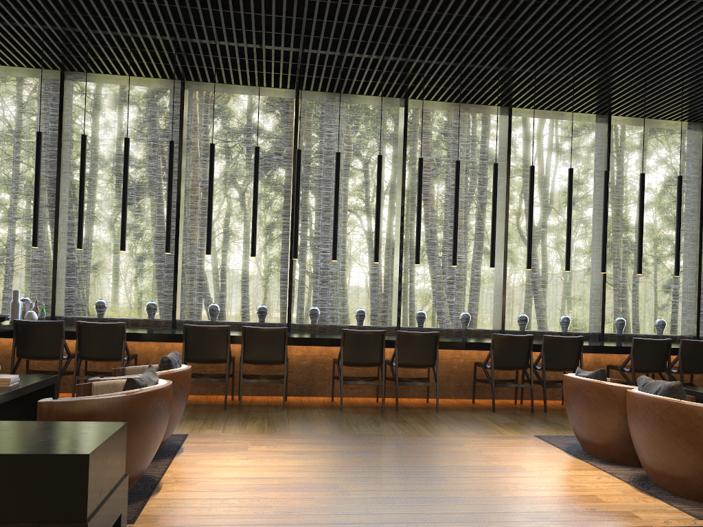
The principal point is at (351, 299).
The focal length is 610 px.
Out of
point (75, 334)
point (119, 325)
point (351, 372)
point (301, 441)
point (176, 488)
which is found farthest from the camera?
point (351, 372)

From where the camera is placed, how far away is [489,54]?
7366mm

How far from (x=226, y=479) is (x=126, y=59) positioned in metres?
5.74

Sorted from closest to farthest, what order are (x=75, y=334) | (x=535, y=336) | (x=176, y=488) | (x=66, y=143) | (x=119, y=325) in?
(x=176, y=488)
(x=119, y=325)
(x=75, y=334)
(x=66, y=143)
(x=535, y=336)

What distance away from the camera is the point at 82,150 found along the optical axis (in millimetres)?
6673

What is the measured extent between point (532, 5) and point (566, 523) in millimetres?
5182

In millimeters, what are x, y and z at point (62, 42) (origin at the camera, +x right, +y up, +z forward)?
(-3286, 2915, 6901)

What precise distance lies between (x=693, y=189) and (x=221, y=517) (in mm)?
8831

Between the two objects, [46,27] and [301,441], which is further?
[46,27]

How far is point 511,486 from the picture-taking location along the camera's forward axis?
3733 millimetres

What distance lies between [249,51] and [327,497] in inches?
236

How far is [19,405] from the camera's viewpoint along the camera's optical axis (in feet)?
13.6

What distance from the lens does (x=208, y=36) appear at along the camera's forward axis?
21.9 ft

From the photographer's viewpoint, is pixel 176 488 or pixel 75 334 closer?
pixel 176 488

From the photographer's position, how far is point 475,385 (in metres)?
6.90

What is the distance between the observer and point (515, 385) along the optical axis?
651cm

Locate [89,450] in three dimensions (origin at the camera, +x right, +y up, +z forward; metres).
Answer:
(-0.94, -0.55, 2.19)

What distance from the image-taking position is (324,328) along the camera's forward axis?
27.2 ft

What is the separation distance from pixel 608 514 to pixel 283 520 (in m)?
1.74

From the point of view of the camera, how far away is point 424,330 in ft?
27.8

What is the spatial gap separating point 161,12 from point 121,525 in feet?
17.4

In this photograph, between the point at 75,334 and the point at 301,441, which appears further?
the point at 75,334

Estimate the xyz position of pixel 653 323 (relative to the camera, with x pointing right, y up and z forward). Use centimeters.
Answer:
(443, -35, 891)
